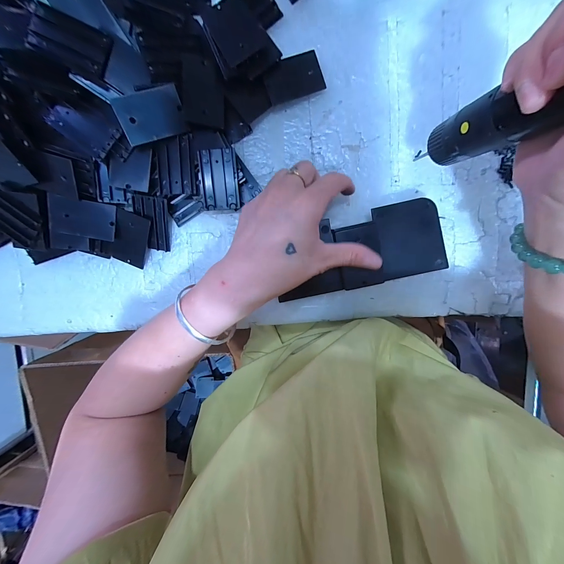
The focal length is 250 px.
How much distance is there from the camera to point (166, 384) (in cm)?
21.9

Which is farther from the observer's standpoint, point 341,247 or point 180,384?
point 180,384

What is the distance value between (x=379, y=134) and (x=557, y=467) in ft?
0.892

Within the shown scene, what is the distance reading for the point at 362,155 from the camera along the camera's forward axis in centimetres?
25.3

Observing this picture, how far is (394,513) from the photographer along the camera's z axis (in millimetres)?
114

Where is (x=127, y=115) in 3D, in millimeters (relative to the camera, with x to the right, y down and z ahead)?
(-134, -145, 218)

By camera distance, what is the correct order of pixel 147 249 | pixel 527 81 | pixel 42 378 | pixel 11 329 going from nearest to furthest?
pixel 527 81
pixel 147 249
pixel 11 329
pixel 42 378

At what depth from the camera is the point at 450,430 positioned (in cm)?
13.8

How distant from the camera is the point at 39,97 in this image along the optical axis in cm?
21.6

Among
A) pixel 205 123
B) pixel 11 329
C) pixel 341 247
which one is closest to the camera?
pixel 341 247

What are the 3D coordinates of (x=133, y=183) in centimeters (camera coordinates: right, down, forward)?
(-14.2, -9.4, 24.0)

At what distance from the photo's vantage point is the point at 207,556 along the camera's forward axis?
0.398 feet

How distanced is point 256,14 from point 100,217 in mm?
241

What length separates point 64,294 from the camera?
0.283 m

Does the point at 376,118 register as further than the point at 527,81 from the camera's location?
Yes

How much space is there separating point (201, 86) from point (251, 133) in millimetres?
56

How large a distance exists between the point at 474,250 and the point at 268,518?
0.932 feet

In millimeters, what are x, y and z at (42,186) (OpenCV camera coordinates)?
(-231, -92, 242)

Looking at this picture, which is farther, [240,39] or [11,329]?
[11,329]

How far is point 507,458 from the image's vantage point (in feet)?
0.413

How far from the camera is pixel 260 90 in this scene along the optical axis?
0.235m

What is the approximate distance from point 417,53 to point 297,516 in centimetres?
36.7
